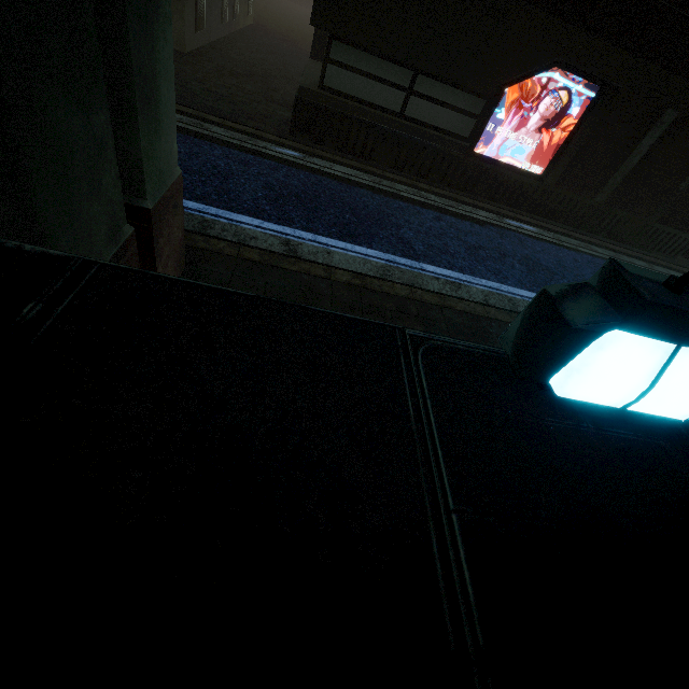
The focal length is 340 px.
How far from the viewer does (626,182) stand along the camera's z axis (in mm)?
8992

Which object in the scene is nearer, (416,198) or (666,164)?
(416,198)

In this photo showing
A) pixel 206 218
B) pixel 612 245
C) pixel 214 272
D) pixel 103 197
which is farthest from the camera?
pixel 612 245

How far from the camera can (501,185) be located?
29.6 ft

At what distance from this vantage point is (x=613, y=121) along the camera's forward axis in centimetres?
798

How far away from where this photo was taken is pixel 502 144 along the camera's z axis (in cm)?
835

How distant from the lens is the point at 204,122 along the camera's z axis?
7316 mm

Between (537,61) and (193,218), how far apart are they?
308 inches

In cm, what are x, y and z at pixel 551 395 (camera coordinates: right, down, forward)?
(70, 17, 117)

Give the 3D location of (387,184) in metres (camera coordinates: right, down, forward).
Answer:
(0.98, -3.68, 7.94)

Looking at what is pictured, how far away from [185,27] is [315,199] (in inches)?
338

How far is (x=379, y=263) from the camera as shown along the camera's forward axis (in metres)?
5.43

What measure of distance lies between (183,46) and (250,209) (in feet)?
29.6

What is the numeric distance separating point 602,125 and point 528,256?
384 centimetres

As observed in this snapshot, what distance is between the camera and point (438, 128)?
27.3 feet

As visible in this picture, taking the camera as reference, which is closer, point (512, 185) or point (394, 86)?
point (394, 86)

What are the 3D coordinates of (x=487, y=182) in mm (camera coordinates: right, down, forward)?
(3701, -4203, 8938)

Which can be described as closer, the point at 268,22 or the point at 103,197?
the point at 103,197

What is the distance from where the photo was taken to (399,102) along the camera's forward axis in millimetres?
8000

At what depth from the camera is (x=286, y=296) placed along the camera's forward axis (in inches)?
166

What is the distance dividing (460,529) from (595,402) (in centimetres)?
68

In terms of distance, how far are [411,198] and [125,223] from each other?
21.8ft

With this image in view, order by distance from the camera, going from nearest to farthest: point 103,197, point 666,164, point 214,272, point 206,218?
point 103,197
point 214,272
point 206,218
point 666,164
